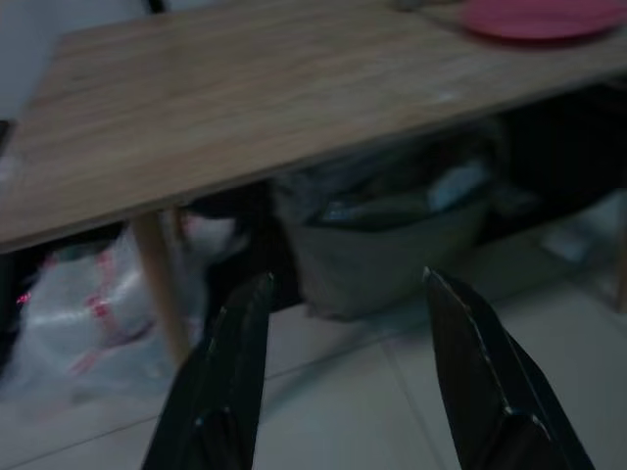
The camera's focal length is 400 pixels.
Q1. What's the z-distance of point x=33, y=443 from the camera? A rough figure will do.
A1. 86 centimeters

Q2. From where the camera stands, is point x=455, y=63 or point x=335, y=375 closer?
A2. Point x=455, y=63

Q3. Please tell me the depth of point x=309, y=56 as seen from the camera. A rough figure will do.
A3. 53 centimeters

Q4. Find the distance between point x=313, y=386 and the camera. A rough figure will do.
A4. 86 centimeters

Q5. distance camera point x=126, y=117
A rough figure will do.
A5. 49 centimeters

